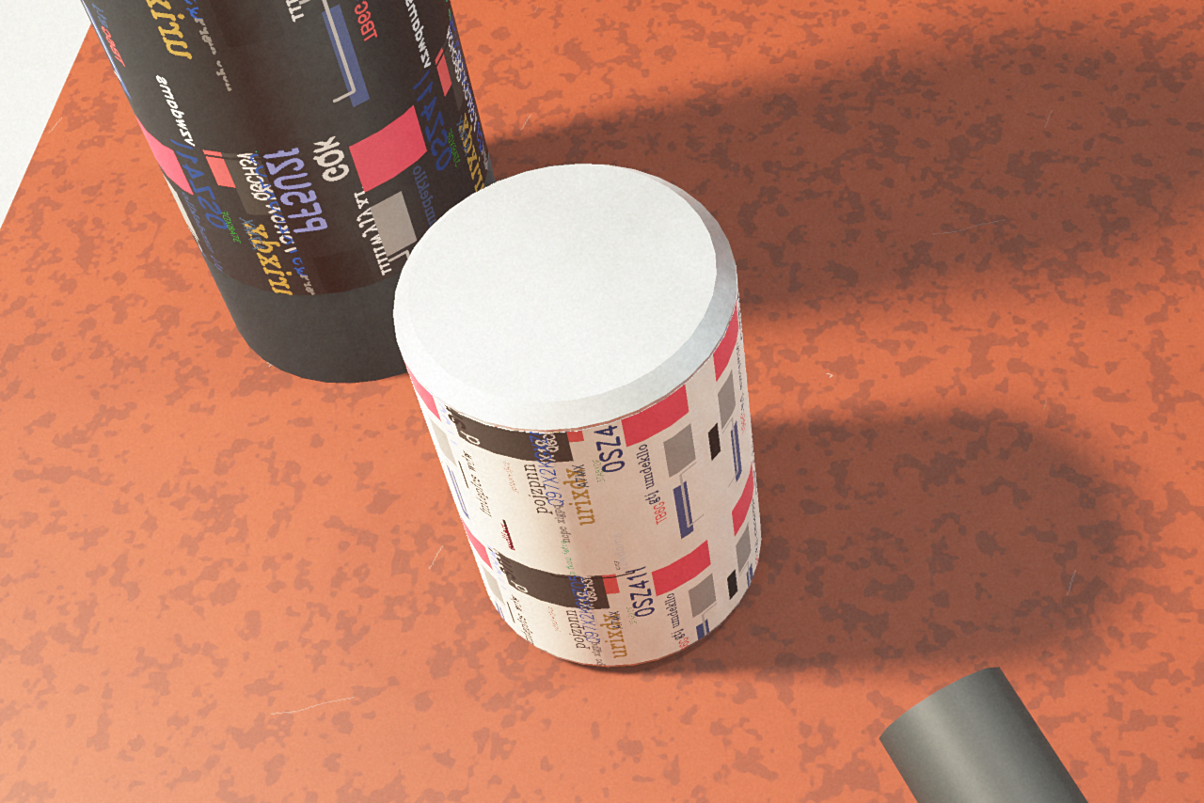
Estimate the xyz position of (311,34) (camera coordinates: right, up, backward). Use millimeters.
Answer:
(-67, 85, -387)

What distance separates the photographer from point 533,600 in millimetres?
399

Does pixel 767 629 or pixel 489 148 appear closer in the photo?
pixel 767 629

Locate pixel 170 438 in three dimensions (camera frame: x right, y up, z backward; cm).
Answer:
(-12.5, -1.1, -48.3)

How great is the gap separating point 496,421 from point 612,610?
0.249 ft

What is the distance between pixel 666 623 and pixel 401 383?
12.4 centimetres

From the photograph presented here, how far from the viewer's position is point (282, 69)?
392mm

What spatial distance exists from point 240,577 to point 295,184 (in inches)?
4.27

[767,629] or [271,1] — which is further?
[767,629]

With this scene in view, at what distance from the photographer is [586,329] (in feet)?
1.13

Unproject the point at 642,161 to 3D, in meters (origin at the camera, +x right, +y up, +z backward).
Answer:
(0.013, 0.076, -0.526)

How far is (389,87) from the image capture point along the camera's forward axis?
0.41 m

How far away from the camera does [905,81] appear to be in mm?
532

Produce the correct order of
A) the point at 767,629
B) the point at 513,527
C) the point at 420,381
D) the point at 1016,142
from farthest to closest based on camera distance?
the point at 1016,142 > the point at 767,629 > the point at 513,527 > the point at 420,381

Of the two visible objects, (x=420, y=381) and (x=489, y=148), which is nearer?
(x=420, y=381)

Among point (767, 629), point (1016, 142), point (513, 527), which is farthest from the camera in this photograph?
point (1016, 142)

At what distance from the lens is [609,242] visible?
1.175 feet

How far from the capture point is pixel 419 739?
1.364 feet

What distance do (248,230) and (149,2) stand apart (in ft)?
0.25

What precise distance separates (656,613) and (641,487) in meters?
0.05

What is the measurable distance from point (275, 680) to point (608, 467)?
133 millimetres

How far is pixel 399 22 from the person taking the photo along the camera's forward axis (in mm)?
404

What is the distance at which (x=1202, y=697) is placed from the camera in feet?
1.30
